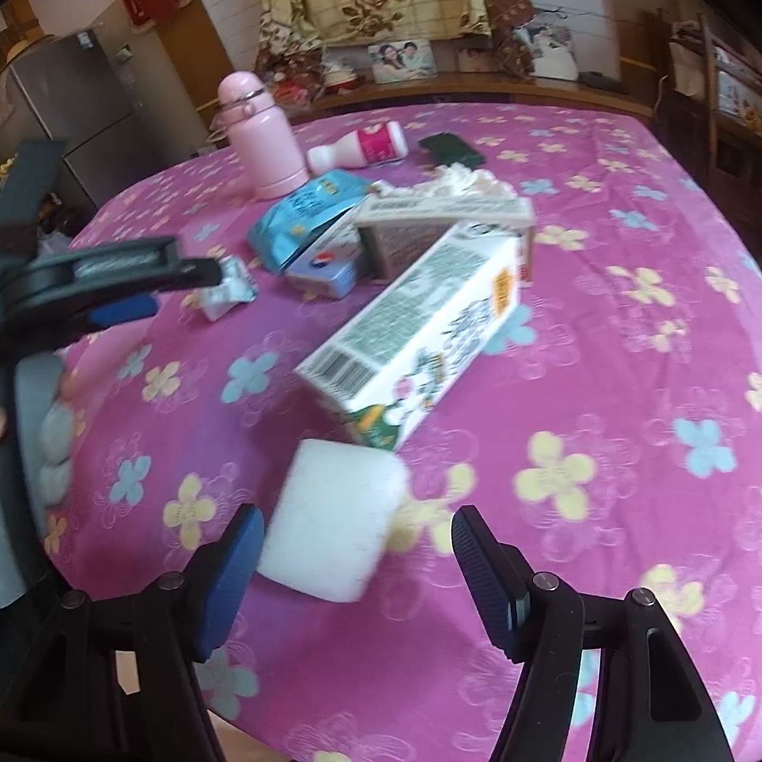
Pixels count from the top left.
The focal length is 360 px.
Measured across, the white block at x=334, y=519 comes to 0.042 metres.
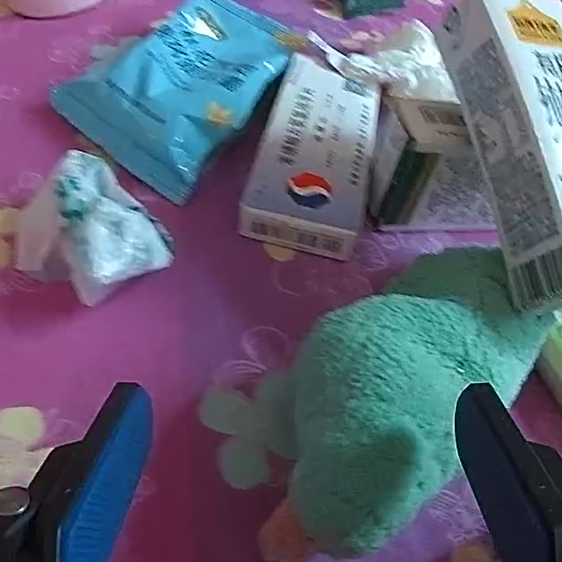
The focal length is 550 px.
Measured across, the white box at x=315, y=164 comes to 0.048 metres.
